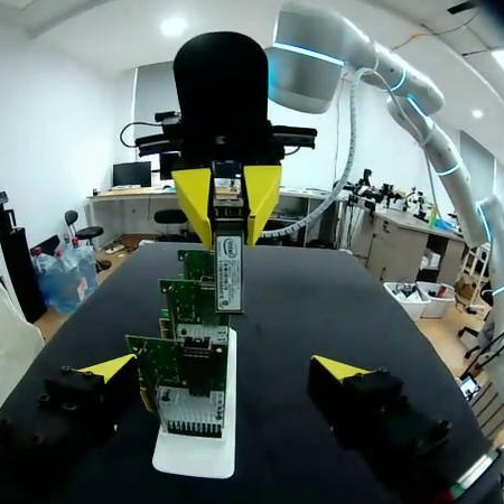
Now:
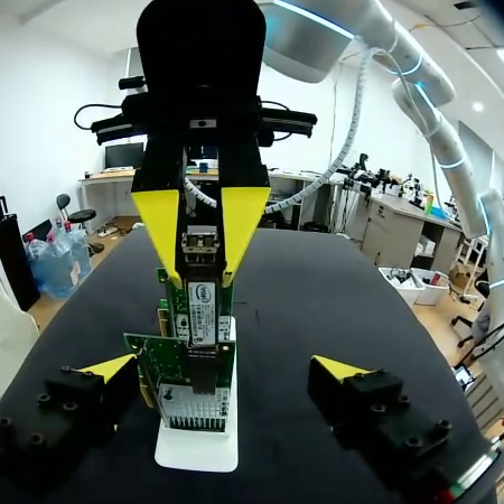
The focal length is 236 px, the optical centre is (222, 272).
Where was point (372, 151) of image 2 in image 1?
[375, 167]
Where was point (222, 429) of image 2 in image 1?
[218, 435]
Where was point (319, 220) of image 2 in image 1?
[325, 237]
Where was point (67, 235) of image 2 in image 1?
[75, 251]
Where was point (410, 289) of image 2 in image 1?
[416, 303]
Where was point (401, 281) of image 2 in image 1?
[407, 295]
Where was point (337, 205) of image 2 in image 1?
[342, 222]
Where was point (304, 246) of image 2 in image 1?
[306, 261]
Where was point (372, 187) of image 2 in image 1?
[376, 202]
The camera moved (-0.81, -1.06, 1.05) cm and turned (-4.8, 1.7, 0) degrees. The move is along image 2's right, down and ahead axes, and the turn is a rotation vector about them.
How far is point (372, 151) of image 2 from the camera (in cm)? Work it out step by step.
In image 1: (375, 167)
Lens distortion: too large to triangulate
Depth ~ 233.8 cm
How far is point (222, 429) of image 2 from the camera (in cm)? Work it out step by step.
In image 1: (218, 435)
Lens distortion: too large to triangulate
Depth ~ 17.6 cm
